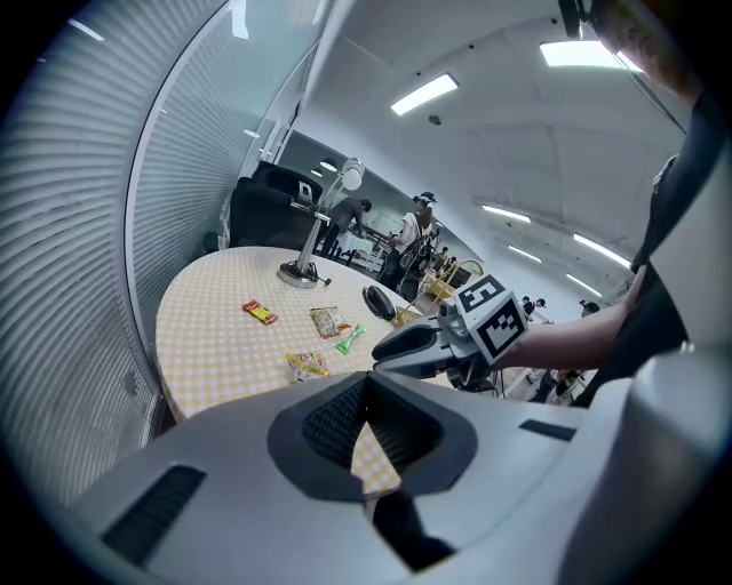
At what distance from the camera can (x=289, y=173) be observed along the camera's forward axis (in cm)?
62.7

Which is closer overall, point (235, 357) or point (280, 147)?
point (235, 357)

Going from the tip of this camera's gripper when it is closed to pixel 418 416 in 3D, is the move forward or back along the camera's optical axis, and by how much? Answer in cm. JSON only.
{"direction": "back", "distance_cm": 5.0}

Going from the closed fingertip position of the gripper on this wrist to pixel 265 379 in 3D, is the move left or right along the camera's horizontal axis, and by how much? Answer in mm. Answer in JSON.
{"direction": "left", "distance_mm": 177}

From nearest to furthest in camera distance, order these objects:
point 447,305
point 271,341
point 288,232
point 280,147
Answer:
point 447,305, point 271,341, point 288,232, point 280,147

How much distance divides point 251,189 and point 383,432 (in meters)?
0.79

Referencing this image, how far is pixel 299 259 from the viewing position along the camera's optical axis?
1.948 feet

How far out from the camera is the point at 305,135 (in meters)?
2.55

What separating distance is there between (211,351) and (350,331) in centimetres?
34.5

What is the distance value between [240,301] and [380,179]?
411.2 cm

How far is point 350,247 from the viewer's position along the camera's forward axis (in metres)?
2.98

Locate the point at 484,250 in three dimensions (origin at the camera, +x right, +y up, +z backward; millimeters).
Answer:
(4200, 1399, -5312)

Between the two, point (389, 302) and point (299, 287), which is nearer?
point (299, 287)

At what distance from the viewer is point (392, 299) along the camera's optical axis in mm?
900

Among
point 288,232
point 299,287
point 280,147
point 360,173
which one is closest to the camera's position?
point 360,173

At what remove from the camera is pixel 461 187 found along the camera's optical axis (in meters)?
3.88

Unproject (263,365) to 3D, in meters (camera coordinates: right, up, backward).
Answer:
(-0.184, -0.136, -0.273)

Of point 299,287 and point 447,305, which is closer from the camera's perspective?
point 447,305

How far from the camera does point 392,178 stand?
351.7 cm

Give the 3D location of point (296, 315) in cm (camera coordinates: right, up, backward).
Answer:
(-18.3, -6.9, -44.1)

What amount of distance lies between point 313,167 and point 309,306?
4016mm

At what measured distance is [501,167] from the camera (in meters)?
2.62

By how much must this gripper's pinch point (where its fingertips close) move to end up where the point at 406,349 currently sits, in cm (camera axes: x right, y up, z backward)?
(5.4, -3.5, -13.6)

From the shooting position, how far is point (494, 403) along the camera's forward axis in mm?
54

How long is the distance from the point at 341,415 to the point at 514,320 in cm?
19.3

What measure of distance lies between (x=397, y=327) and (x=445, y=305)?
436 millimetres

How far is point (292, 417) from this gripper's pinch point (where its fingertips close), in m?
0.07
